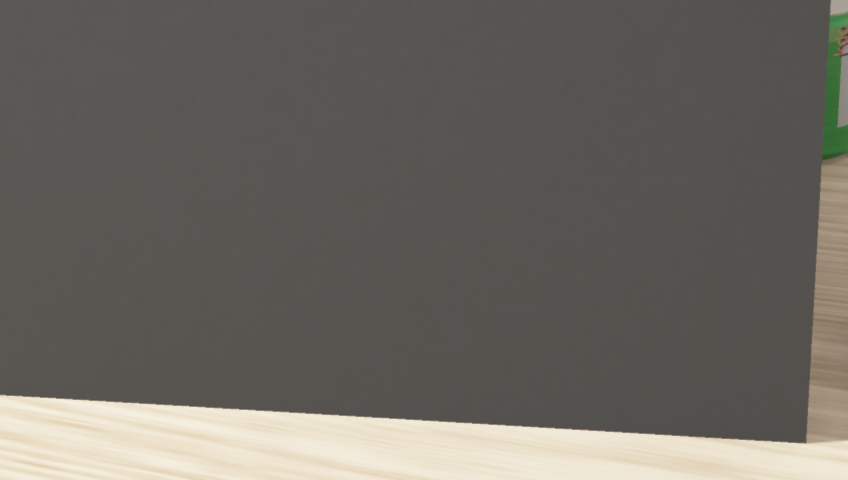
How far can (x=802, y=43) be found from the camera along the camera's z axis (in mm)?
579

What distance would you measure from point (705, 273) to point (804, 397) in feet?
0.224

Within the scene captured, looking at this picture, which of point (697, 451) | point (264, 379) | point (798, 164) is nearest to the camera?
point (798, 164)

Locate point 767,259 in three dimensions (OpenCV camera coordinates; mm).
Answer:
(136, 8, 617)

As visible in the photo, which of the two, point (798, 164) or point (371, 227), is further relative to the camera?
point (371, 227)

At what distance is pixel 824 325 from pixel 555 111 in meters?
0.212

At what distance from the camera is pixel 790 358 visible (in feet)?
2.077

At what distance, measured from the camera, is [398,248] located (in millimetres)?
648

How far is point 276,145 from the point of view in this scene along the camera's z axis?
640 mm

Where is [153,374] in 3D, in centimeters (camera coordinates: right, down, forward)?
(-12.1, 6.0, 69.9)

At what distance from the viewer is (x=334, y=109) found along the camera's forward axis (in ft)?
2.061

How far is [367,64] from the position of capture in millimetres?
617

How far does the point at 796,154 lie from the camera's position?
597mm

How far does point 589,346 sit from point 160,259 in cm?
18.8

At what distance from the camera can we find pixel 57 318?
69.7cm

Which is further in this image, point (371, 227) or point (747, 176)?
point (371, 227)

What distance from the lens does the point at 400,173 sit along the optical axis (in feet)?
2.080

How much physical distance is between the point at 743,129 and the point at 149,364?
282 millimetres

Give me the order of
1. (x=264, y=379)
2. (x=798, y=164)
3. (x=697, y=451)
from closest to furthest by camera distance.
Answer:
(x=798, y=164) < (x=697, y=451) < (x=264, y=379)

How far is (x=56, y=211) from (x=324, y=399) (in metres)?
0.142

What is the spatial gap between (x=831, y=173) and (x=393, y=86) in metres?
0.388

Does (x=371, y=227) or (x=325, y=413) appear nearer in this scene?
(x=371, y=227)

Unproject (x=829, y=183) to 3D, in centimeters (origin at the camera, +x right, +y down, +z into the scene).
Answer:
(23.4, -3.3, 90.0)
